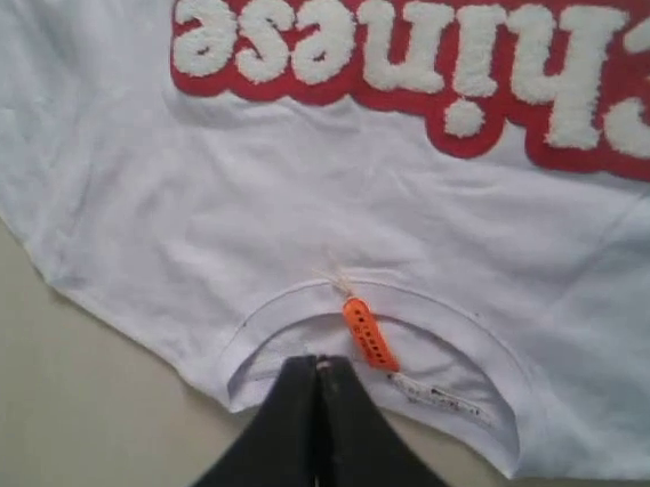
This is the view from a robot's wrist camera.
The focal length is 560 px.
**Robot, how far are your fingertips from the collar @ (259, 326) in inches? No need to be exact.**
Approx. 9 inches

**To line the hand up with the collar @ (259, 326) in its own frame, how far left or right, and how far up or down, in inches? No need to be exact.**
Left 1 inch, down 4 inches

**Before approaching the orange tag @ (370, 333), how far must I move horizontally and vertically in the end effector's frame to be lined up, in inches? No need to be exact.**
Right 1 inch; down 3 inches

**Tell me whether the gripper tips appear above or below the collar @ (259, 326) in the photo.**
Below

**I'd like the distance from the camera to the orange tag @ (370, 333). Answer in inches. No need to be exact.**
Approx. 12 inches

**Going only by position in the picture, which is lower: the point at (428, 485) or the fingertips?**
The point at (428, 485)

